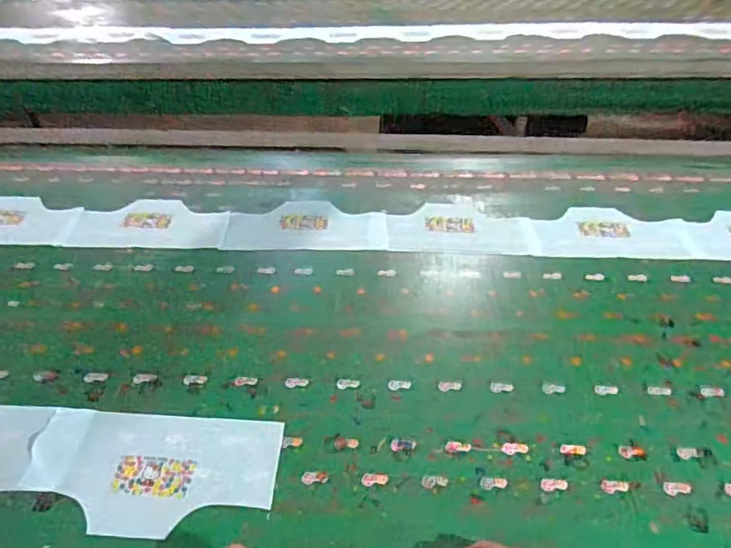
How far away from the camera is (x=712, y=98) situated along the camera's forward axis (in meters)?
1.936

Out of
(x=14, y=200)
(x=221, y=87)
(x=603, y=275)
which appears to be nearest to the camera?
(x=603, y=275)

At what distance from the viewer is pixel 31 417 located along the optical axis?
74.6 centimetres

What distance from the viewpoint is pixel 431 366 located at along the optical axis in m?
0.850

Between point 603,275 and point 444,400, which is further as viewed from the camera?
point 603,275

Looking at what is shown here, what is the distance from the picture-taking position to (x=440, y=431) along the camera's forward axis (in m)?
0.756

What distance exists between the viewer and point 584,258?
1048mm

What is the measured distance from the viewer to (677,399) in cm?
80.8

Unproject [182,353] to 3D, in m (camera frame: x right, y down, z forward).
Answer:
(-0.286, 0.124, 0.844)

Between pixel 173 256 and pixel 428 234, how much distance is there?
1.620ft

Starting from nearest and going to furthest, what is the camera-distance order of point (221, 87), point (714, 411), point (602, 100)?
point (714, 411), point (221, 87), point (602, 100)

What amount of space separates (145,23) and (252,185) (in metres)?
1.385

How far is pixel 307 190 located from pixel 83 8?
67.01 inches

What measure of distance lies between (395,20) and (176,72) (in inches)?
34.42

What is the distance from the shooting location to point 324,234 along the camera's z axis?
3.557ft

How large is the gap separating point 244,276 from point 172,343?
0.185m

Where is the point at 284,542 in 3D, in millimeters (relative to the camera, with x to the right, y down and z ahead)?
(-96, 316, 641)

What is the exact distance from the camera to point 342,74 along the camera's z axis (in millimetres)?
1822

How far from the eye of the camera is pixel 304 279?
0.983 meters

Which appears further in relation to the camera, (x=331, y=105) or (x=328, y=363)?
(x=331, y=105)

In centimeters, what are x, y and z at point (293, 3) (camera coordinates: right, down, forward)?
(-30.7, -114.8, 231.2)

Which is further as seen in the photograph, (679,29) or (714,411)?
(679,29)

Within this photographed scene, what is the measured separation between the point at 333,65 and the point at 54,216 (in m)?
1.067
